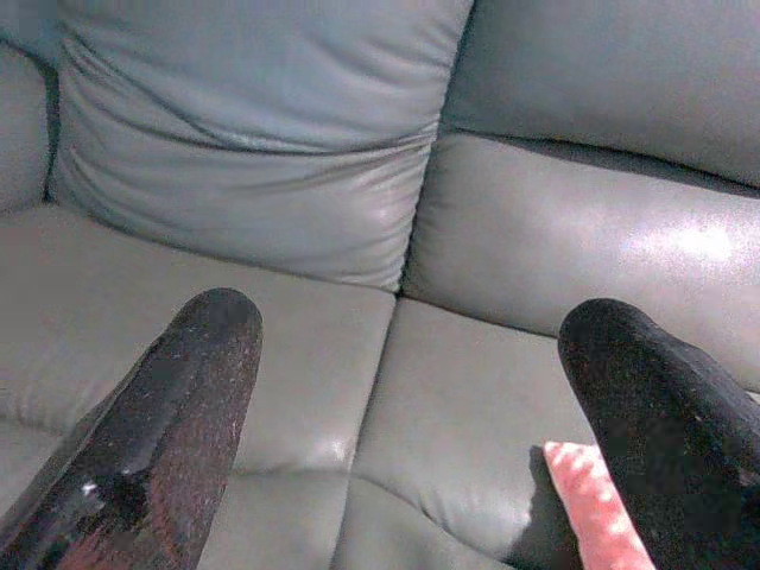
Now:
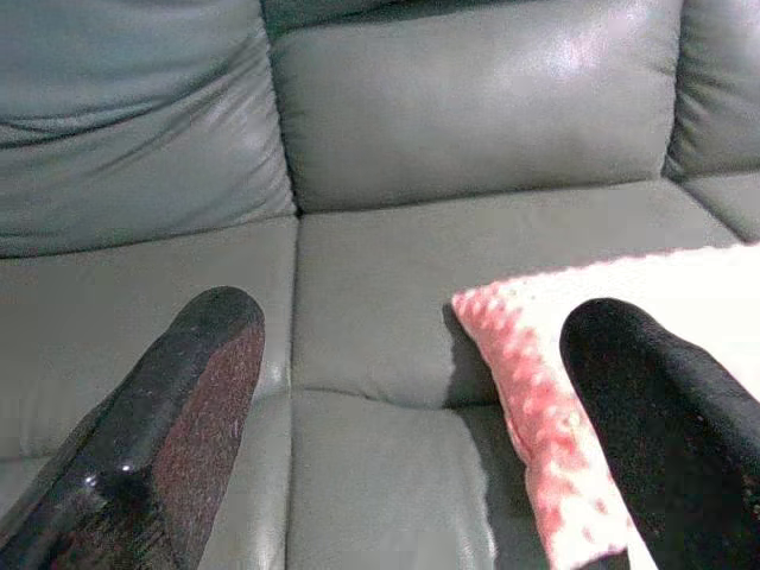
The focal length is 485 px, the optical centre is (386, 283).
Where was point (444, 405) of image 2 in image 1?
[508, 560]
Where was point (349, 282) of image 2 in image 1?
[436, 382]
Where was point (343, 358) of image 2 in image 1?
[412, 461]
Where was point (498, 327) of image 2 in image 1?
[601, 498]
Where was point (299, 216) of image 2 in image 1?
[398, 297]
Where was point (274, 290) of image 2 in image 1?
[359, 361]
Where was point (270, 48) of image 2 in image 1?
[436, 139]
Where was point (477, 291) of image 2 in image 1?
[580, 448]
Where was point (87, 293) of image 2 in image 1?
[182, 294]
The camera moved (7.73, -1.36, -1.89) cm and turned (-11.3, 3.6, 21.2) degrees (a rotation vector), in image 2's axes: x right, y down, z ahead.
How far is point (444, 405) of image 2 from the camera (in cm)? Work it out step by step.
Match in image 1: (508, 560)
Lens distortion: small
Without the rotation = (508, 560) rotated by (11.3, -3.6, -21.2) degrees = (535, 393)
Parallax in x = 535 − 444 = 91 px
Pixels from centre = 535 − 386 = 149 px
Depth = (focal length × move right − pixels from centre × move ahead) ÷ parallax = (485 × 7.73 − 149 × (-1.89)) ÷ 91 = (3749.05 − (-281.61)) ÷ 91 = 4030.66 ÷ 91 = 44.3 cm
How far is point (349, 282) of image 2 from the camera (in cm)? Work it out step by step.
Match in image 1: (436, 382)
Lens distortion: small
Without the rotation = (436, 382) rotated by (11.3, -3.6, -21.2) degrees = (420, 268)
Parallax in x = 420 − 349 = 71 px
Pixels from centre = 420 − 386 = 34 px
Depth = (focal length × move right − pixels from centre × move ahead) ÷ parallax = (485 × 7.73 − 34 × (-1.89)) ÷ 71 = (3749.05 − (-64.26)) ÷ 71 = 3813.31 ÷ 71 = 53.7 cm
